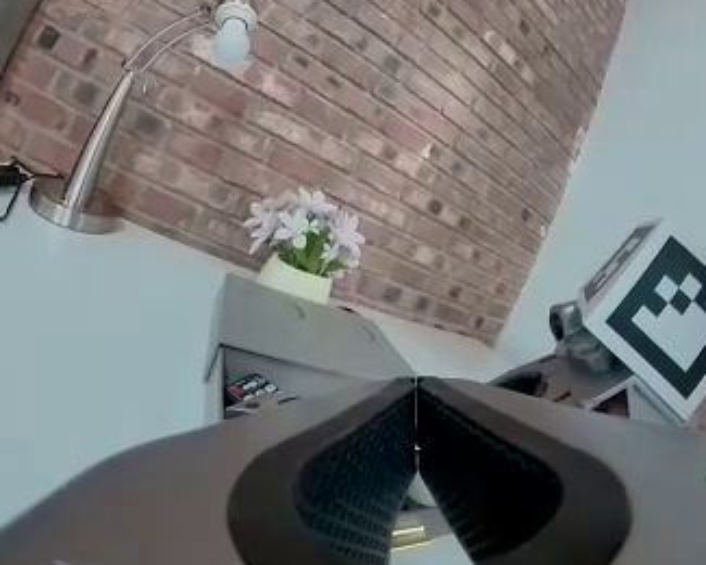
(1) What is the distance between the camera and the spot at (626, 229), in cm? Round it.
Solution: Estimated at 72 centimeters.
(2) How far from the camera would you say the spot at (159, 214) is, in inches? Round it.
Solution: About 23 inches from the camera.
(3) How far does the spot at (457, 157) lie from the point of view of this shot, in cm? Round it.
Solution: I'd say 73 centimeters.
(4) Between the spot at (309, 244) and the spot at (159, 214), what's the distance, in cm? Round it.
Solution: Approximately 32 centimeters.
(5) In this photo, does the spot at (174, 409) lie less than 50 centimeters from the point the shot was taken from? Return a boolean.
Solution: true
